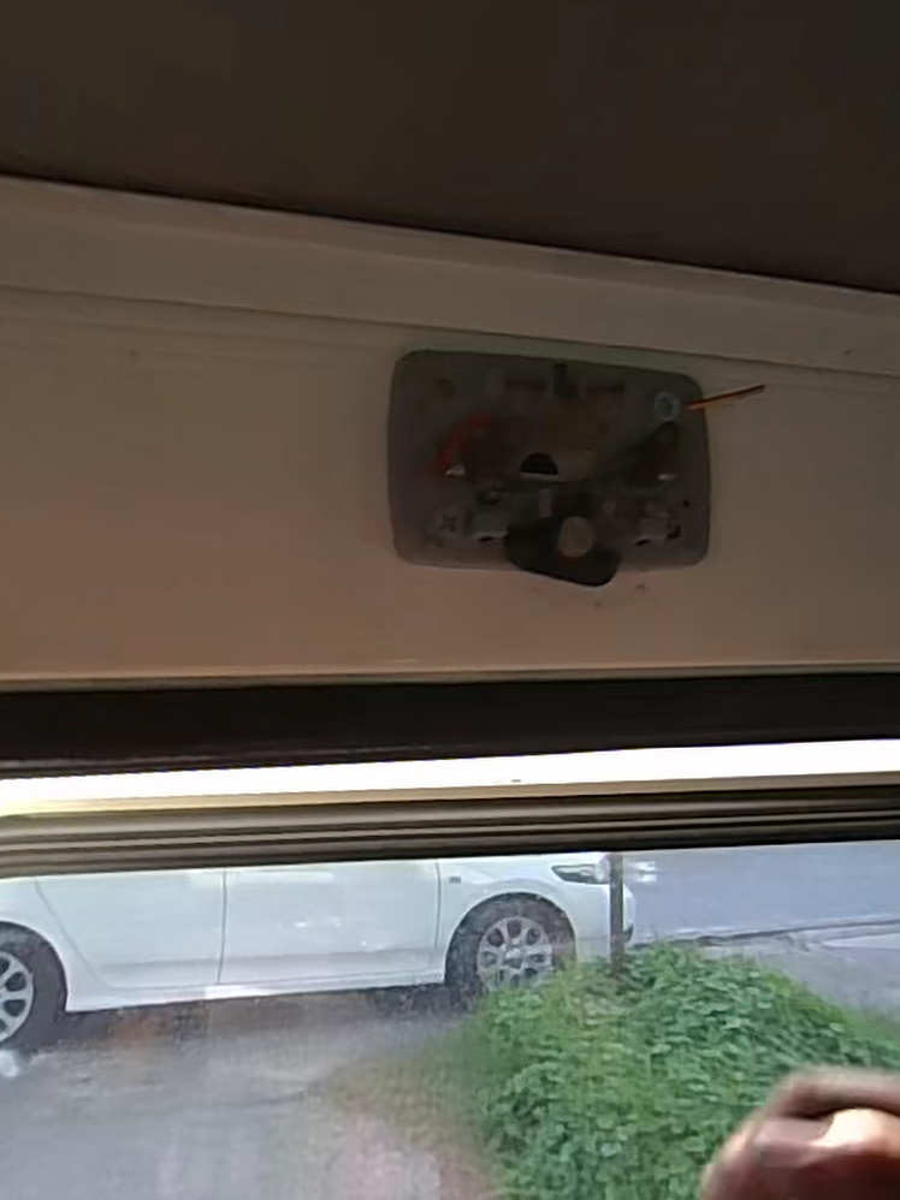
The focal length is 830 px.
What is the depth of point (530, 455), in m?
0.183
